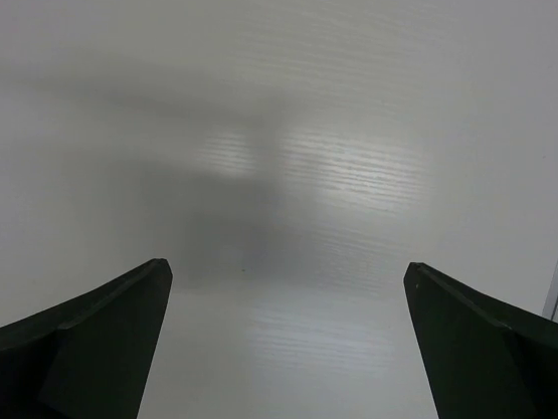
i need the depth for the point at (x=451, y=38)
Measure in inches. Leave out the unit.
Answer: 10.2
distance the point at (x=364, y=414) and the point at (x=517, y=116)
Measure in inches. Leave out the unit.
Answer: 9.7
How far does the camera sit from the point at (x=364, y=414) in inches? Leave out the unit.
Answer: 11.8
